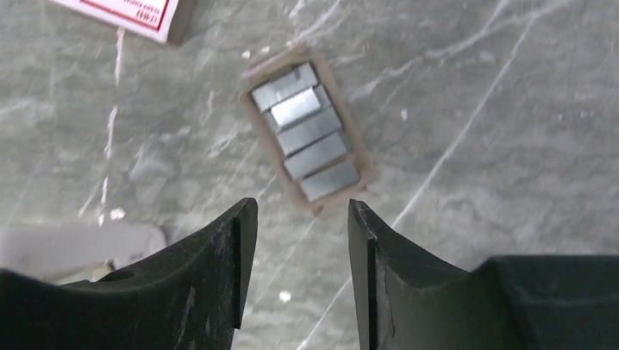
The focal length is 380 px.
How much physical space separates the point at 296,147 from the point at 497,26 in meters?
0.128

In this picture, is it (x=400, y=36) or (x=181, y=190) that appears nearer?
(x=400, y=36)

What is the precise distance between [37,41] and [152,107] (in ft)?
0.232

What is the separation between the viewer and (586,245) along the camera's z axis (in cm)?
22.3

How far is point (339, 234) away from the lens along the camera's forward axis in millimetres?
225

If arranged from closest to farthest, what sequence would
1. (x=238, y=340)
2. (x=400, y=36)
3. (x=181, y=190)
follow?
(x=400, y=36) → (x=181, y=190) → (x=238, y=340)

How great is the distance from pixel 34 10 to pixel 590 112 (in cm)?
31.4

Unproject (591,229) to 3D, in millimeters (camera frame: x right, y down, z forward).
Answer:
(170, 33, 221)

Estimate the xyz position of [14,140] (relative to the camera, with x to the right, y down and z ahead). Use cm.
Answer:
(-17.1, -2.0, 21.7)

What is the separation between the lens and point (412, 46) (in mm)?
201

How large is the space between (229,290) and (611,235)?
234 mm

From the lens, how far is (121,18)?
18.6 centimetres

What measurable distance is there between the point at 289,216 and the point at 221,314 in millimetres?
121

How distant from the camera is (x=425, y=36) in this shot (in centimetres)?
20.0

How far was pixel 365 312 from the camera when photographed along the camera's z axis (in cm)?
9.6

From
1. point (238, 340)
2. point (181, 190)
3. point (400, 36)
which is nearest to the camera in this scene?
point (400, 36)

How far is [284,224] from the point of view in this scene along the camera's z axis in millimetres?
224

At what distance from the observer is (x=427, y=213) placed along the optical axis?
0.221 m

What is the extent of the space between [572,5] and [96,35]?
0.850 ft

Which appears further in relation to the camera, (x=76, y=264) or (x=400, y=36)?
(x=76, y=264)

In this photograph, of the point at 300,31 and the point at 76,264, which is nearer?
the point at 300,31

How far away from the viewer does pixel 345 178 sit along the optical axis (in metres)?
0.211

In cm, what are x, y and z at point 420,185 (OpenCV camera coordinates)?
(6.5, 0.6, 21.8)
